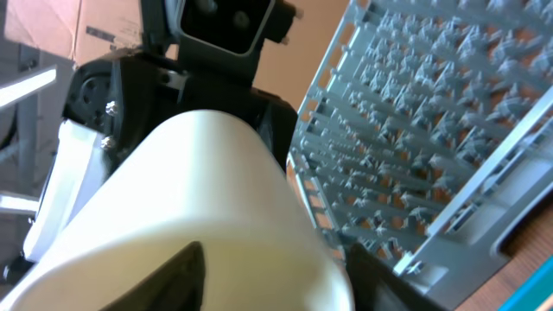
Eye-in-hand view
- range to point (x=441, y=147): 381 mm
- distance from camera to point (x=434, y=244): 266 mm
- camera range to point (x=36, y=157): 2659 mm
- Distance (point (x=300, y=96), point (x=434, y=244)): 651 mm
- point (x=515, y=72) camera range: 256 mm
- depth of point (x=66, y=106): 224 mm
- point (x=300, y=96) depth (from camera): 857 mm
